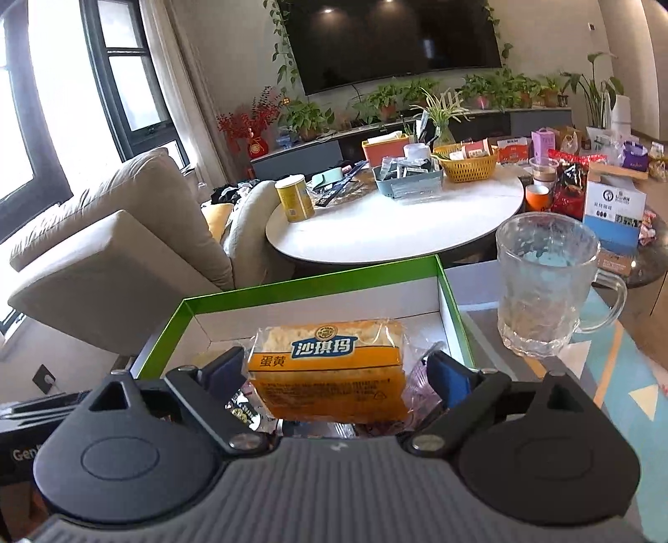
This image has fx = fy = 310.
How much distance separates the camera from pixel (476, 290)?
12 inches

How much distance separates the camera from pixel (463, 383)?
4 inches

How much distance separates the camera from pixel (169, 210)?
20 inches

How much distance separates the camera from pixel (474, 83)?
74 inches

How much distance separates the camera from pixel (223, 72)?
76 inches

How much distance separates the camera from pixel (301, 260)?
27 inches

